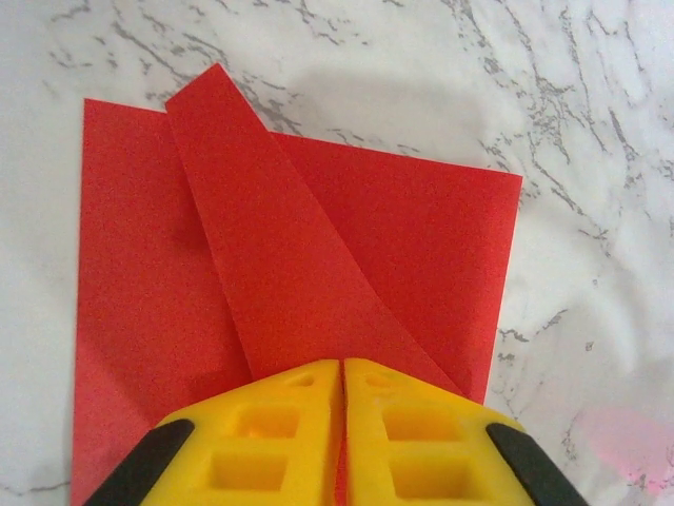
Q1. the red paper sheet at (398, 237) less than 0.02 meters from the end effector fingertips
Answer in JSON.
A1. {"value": false}

